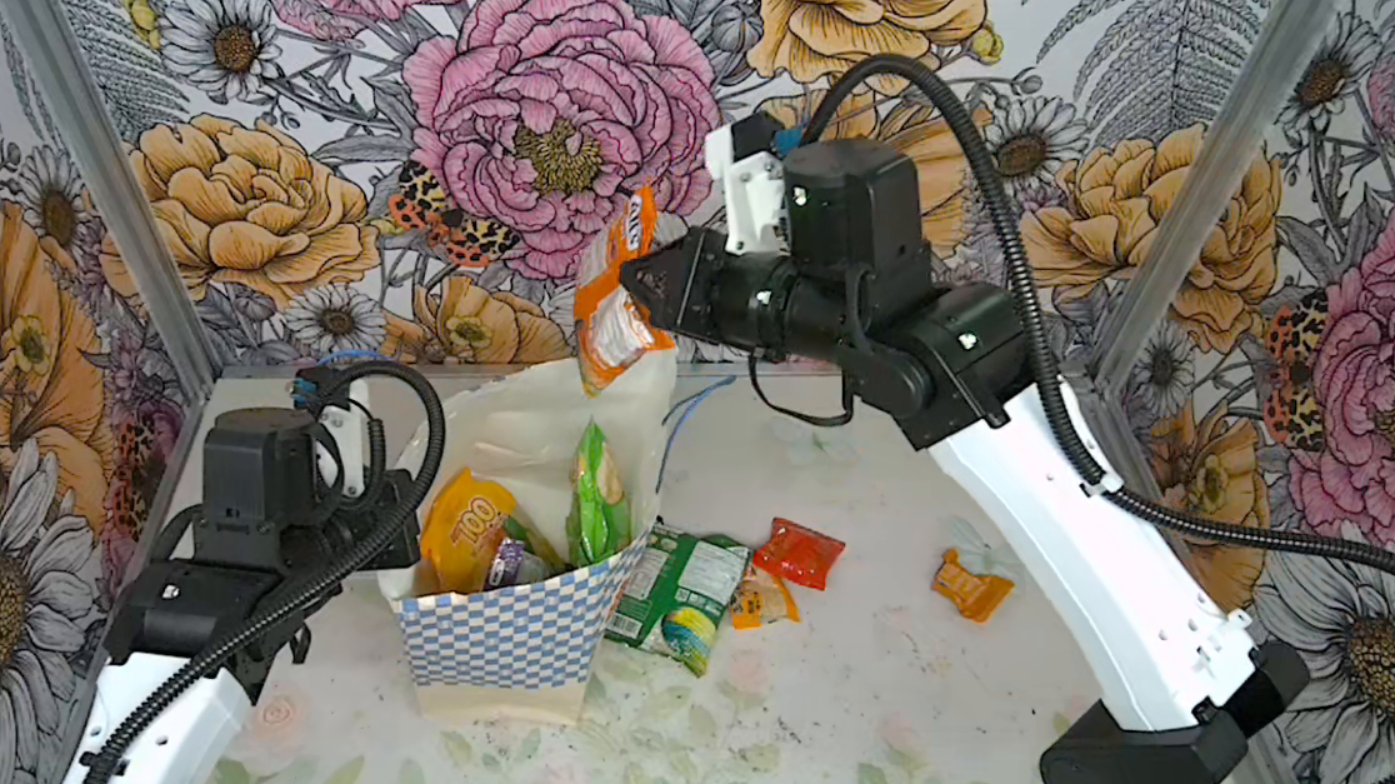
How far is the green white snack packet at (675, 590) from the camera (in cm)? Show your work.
Real size ≈ 13.4 cm
Edge pixels: (650, 648), (700, 533)
Size in pixels = √((700 - 650)² + (648 - 533)²) = 125 px
Focal length ≈ 950 px
Depth = focal length · real size / size in pixels = 950 · 13.4 / 125 = 101.8 cm
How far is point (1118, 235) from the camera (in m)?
1.126
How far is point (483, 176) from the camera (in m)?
1.050
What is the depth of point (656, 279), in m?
1.163
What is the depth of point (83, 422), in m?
0.986
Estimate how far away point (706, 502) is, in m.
1.092
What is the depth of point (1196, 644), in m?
0.467
